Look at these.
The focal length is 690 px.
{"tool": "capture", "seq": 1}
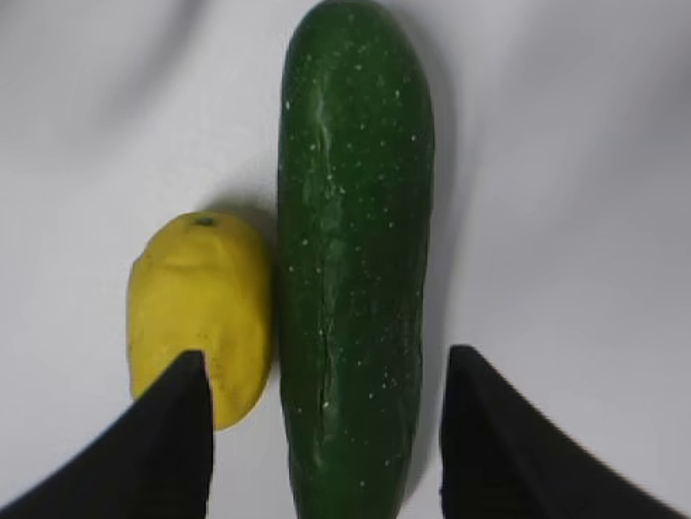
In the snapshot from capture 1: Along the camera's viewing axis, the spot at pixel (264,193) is 22.7 cm out.
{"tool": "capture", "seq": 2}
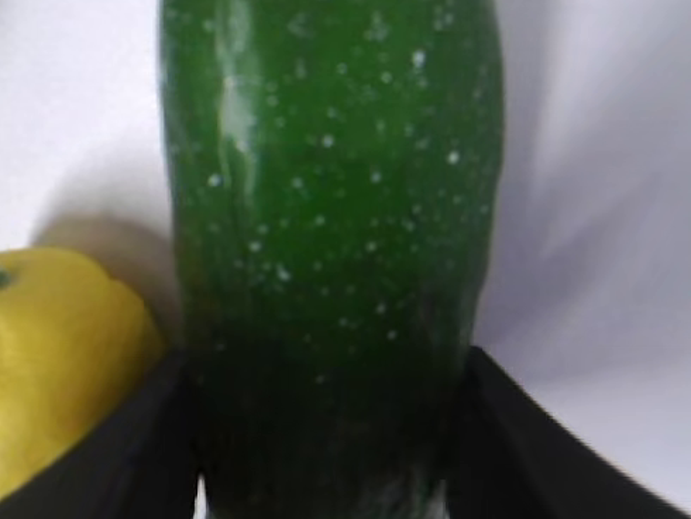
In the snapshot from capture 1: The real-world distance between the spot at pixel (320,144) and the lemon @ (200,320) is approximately 5.9 cm.
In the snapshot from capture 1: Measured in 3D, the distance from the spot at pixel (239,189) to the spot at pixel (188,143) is 2.3 cm.
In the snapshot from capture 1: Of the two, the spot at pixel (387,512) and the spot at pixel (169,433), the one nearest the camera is the spot at pixel (169,433).
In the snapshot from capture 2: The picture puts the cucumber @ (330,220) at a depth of 8.0 cm.
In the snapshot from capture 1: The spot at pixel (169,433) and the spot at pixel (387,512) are 12.5 cm apart.
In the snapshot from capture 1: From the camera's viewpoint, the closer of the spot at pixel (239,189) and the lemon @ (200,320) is the lemon @ (200,320).
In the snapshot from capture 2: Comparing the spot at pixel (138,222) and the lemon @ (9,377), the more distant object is the spot at pixel (138,222).
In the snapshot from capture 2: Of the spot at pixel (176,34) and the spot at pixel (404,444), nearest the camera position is the spot at pixel (176,34).
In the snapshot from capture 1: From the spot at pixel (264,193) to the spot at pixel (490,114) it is 7.6 cm.
